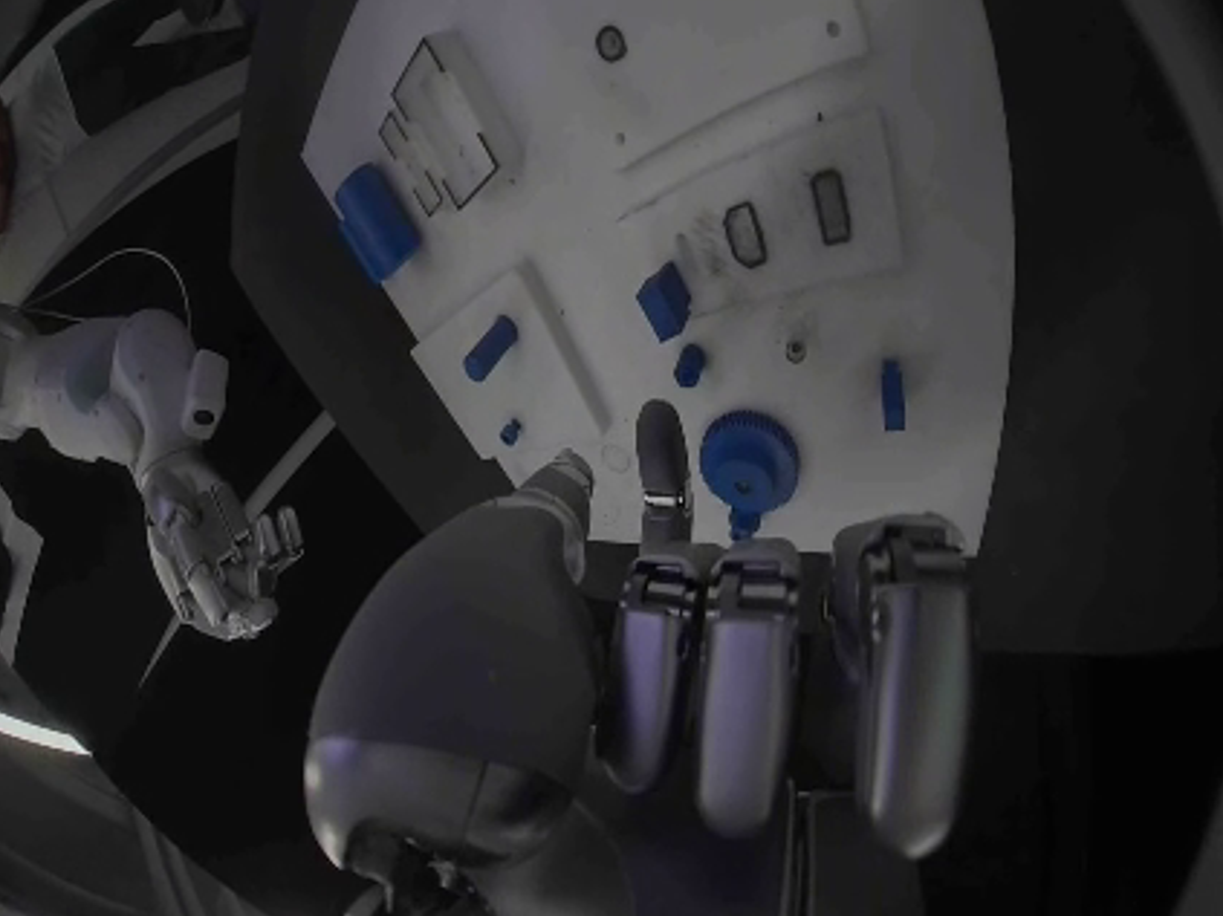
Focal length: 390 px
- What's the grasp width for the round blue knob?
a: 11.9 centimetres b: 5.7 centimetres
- b
